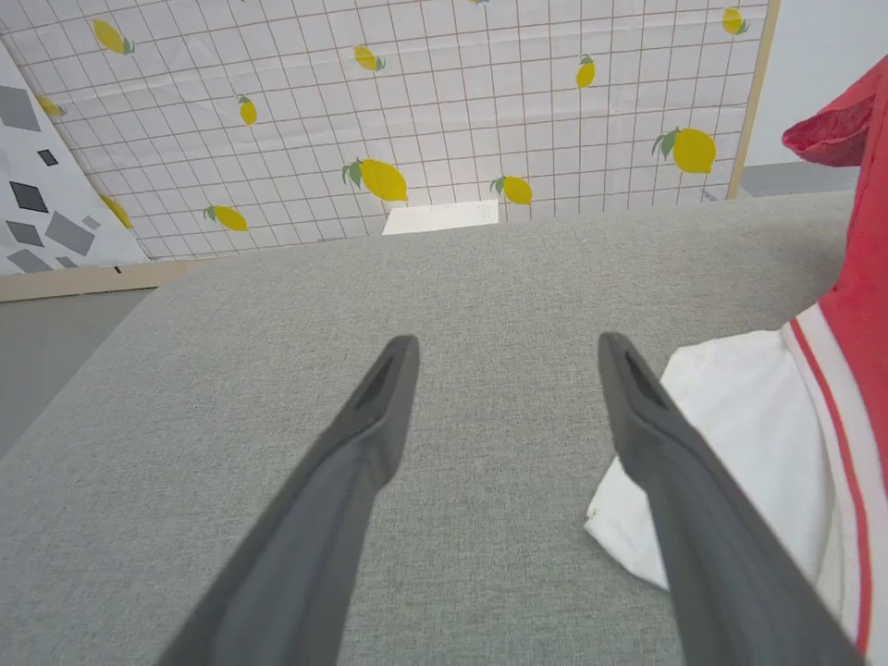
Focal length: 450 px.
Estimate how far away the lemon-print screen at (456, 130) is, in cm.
83.2
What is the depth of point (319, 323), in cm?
30.7
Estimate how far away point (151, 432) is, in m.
0.255
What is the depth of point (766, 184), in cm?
106.7
